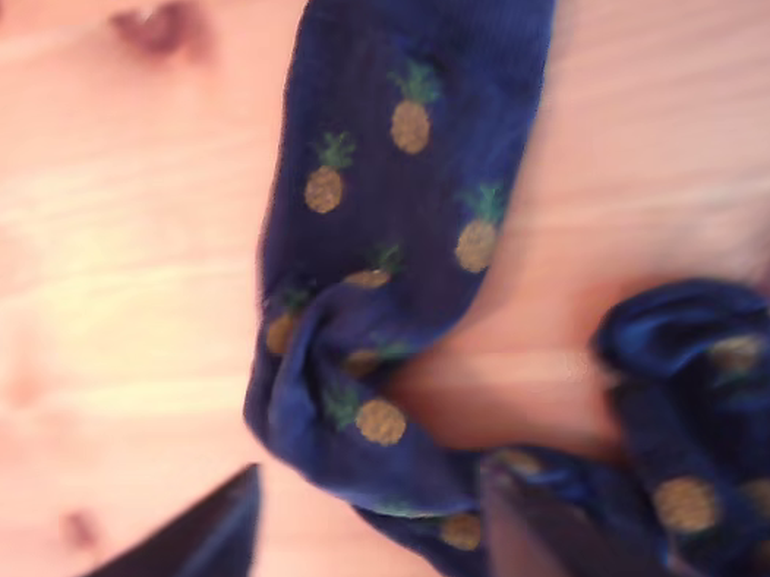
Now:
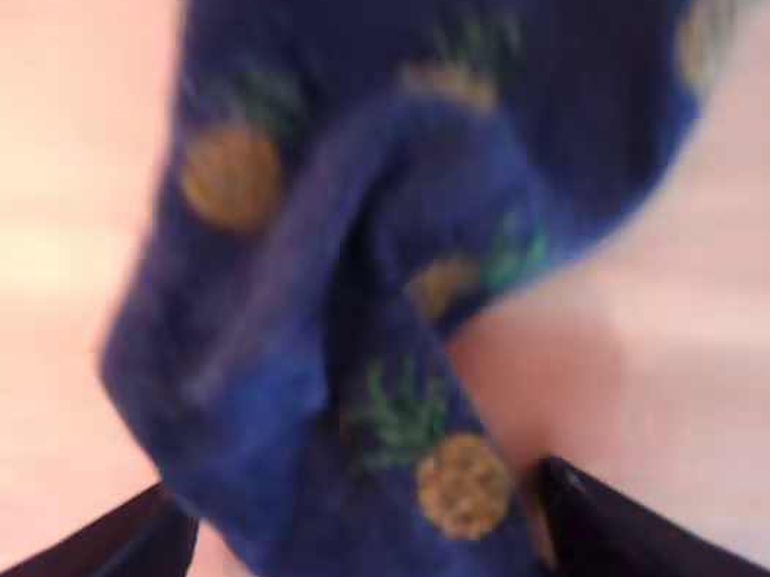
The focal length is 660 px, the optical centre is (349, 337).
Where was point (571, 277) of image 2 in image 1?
[475, 355]
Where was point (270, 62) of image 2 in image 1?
[306, 288]
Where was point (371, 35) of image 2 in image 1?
[347, 268]
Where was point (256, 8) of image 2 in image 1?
[297, 266]
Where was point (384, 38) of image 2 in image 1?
[353, 268]
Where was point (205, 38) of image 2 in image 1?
[277, 282]
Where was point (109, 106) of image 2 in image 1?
[240, 314]
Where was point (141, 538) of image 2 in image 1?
on the gripper
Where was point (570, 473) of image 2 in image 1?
on the gripper
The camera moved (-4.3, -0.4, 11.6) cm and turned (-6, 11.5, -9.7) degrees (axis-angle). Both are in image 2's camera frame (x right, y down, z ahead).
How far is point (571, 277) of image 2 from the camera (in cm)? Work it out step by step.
Same point in image 1: (475, 355)
Lens distortion: small
Without the rotation = (475, 355) rotated by (6, -11.5, 9.7) degrees = (343, 296)
Shift in x = 343 - 571 = -228 px
Pixels from centre = 343 - 349 = -6 px
Depth = (focal length · move right - pixels from centre · move ahead) / shift = (660 · (-4.3) - (-6) · 11.6) / (-228) = (-2838 - (-69.6)) / (-228) = -2768.4 / (-228) = 12.1 cm
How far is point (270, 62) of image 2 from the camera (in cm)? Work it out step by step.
Same point in image 1: (306, 288)
Lens distortion: small
Without the rotation = (306, 288) rotated by (6, -11.5, 9.7) degrees = (184, 197)
Shift in y = 197 - 62 = 135 px
Pixels from centre = 197 - 337 = -140 px
Depth = (focal length · move down - pixels from centre · move ahead) / shift = (660 · (-0.4) - (-140) · 11.6) / 135 = (-264 - (-1624)) / 135 = 1360 / 135 = 10.1 cm
